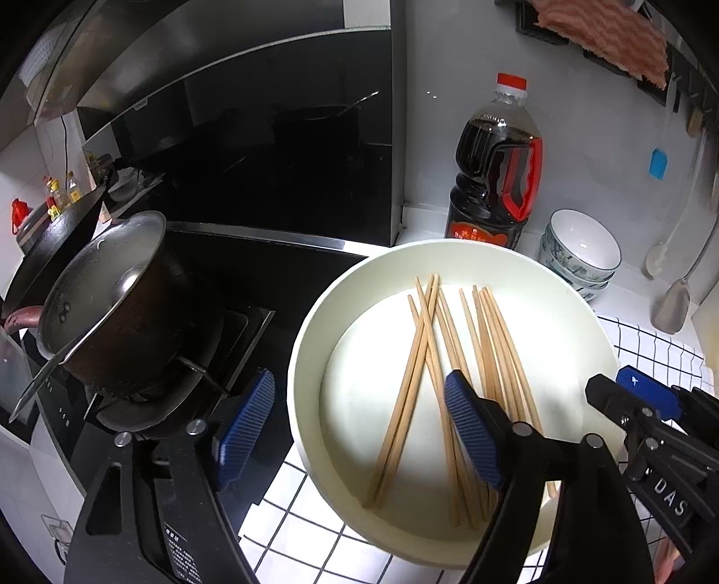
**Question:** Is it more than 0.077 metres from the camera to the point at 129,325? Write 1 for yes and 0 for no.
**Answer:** 1

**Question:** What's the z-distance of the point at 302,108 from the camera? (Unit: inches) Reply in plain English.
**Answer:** The camera is separated from the point at 302,108 by 10.5 inches.

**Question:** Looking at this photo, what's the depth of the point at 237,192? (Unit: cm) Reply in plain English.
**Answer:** The distance from the camera to the point at 237,192 is 39.3 centimetres.

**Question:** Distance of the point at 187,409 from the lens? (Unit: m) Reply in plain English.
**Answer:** Measured from the camera, the point at 187,409 is 0.220 metres away.

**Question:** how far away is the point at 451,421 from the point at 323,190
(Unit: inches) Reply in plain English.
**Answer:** In the real scene, the point at 323,190 and the point at 451,421 are separated by 12.1 inches, point to point.

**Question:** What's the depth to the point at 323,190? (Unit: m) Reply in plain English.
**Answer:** From where the picture was taken, the point at 323,190 is about 0.348 metres away.

